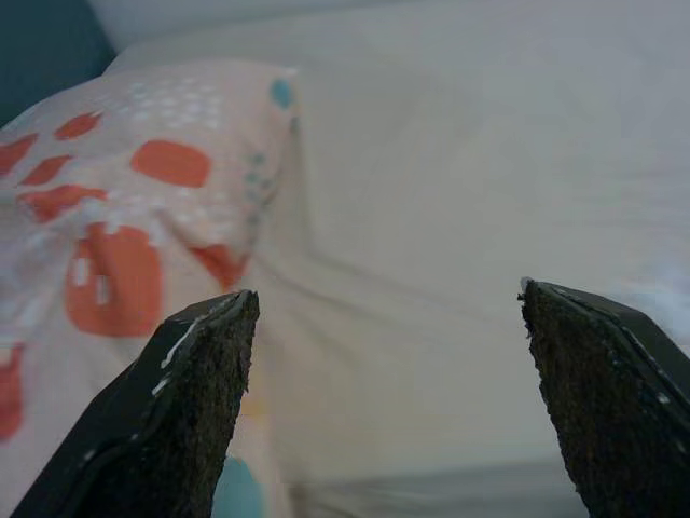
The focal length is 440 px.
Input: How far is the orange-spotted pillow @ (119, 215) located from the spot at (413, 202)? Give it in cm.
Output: 31 centimetres
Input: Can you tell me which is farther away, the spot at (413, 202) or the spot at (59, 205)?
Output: the spot at (413, 202)
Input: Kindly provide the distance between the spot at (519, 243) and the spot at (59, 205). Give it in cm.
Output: 39 centimetres
